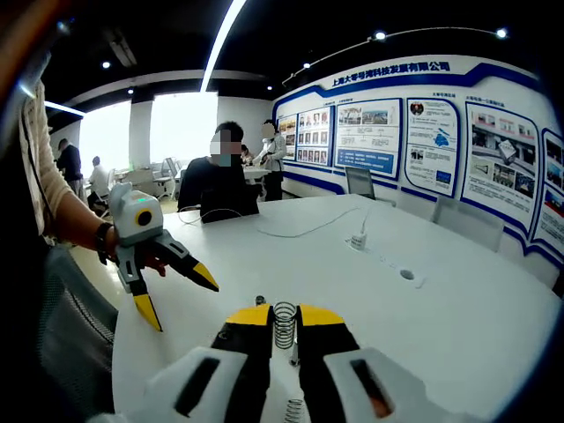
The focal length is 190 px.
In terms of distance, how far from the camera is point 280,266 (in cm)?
40.1

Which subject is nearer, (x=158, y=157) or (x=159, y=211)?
(x=159, y=211)

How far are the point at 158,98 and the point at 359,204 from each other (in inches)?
184.76

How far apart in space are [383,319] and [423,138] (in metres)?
2.091

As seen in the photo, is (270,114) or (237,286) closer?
(237,286)

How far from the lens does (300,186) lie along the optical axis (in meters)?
3.812

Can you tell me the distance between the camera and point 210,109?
3621mm

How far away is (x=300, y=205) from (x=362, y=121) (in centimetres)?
209.0

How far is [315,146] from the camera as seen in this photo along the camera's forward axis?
10.449 ft

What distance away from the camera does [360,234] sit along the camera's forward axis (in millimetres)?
475

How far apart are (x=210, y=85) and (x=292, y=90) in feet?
6.474

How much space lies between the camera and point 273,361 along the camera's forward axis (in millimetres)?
187

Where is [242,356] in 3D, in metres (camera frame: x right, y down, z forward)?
(-0.015, 0.048, 0.051)

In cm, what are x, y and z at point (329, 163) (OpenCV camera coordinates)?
(72.5, -92.0, 296.7)

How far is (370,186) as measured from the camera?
6.628 ft

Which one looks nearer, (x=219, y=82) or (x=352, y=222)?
(x=352, y=222)

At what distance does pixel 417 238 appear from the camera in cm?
55.8
